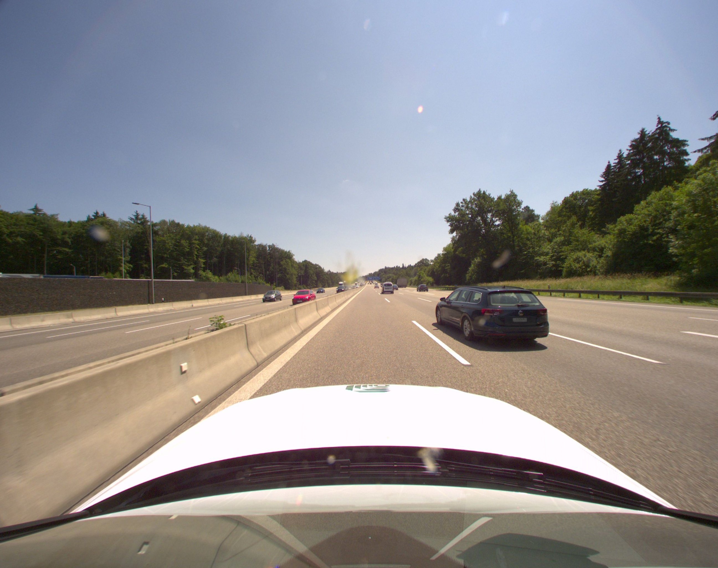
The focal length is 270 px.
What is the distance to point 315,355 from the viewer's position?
5950 mm

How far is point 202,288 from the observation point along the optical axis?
43.5 meters

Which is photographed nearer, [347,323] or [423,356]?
[423,356]

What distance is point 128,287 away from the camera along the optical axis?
3003cm

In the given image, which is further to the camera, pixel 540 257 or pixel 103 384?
pixel 540 257

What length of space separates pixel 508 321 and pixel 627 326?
22.5ft

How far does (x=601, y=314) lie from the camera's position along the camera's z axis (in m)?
12.1

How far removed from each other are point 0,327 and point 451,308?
26.8 metres

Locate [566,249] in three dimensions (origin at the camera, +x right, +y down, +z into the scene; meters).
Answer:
(33.32, -5.36, 44.28)

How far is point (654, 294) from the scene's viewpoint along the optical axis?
18281mm

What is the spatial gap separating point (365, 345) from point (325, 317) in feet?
19.7

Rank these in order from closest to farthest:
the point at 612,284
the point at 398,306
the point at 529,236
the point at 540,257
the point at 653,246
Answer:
1. the point at 398,306
2. the point at 612,284
3. the point at 653,246
4. the point at 540,257
5. the point at 529,236

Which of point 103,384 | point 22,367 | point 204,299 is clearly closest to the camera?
point 103,384

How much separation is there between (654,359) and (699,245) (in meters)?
24.5

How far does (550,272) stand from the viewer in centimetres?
4967

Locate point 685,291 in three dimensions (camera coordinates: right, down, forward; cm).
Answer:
(2298, 65, 1920)

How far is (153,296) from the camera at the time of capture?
33403 mm

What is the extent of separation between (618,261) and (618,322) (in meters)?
34.8

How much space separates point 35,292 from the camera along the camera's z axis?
21.7 m

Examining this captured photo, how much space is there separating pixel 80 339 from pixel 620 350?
1877cm

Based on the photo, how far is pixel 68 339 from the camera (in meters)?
12.0

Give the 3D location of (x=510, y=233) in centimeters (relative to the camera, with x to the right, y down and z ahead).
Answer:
(3513, -1159, 6433)

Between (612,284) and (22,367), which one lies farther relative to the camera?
(612,284)
